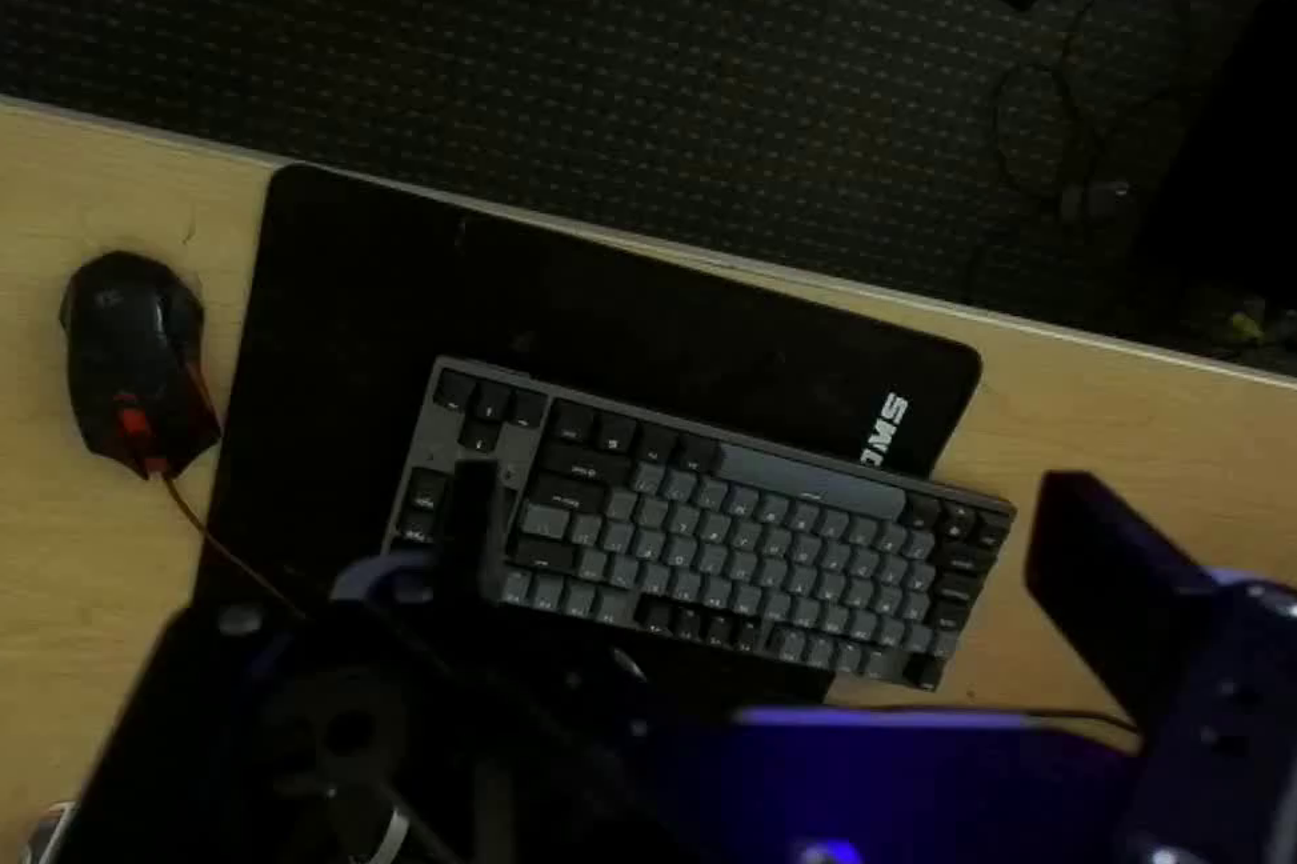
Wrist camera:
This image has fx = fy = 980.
Query: How far does the mouse at (137, 363) lie from the point of view of this shot (centimetres)? Format: JSON
Result: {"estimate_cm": 47.5}
Query: The length of the mouse at (137, 363) is what (centimetres)? Format: JSON
Result: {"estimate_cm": 11.7}
